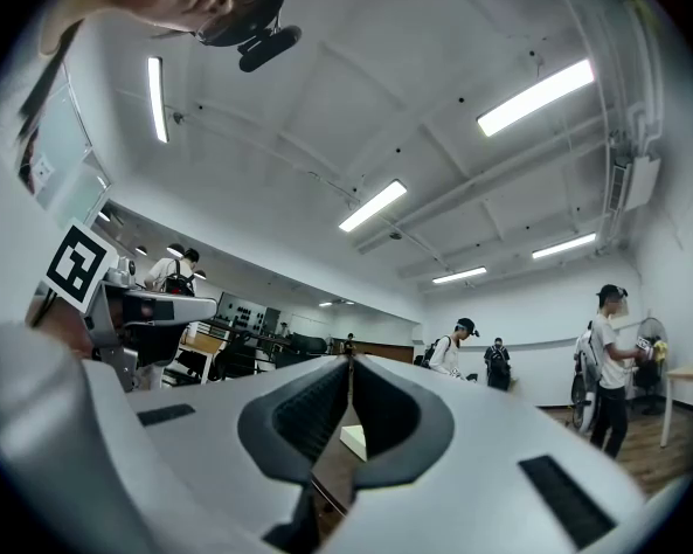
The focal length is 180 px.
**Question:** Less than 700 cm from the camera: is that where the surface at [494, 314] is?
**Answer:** Yes

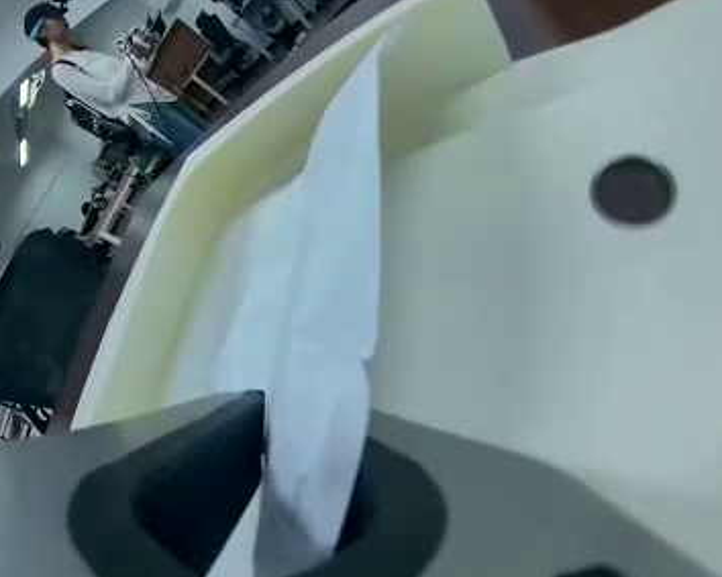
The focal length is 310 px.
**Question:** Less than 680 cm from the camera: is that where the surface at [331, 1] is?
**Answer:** Yes

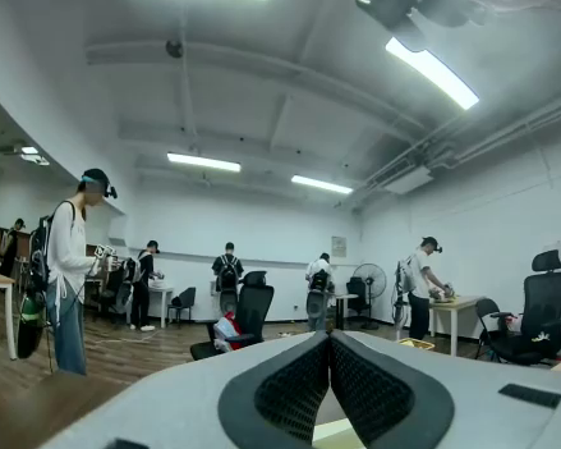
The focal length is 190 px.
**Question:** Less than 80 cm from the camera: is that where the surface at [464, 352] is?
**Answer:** No

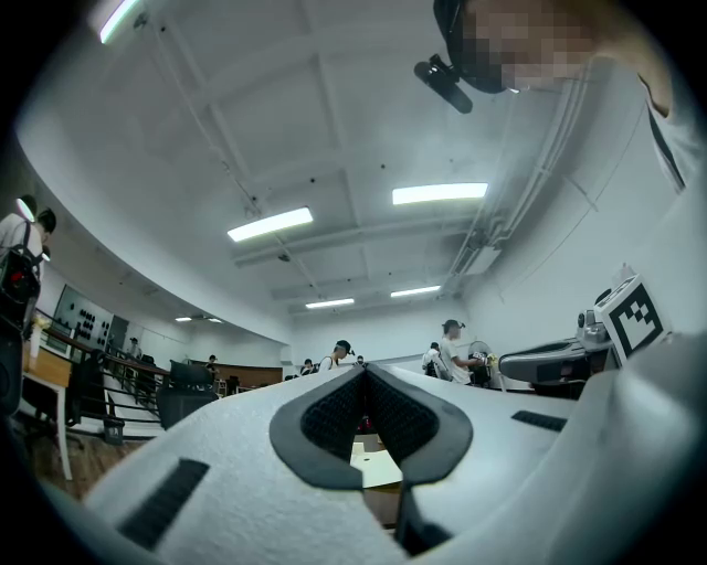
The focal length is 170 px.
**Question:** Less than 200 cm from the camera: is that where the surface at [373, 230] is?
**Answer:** No

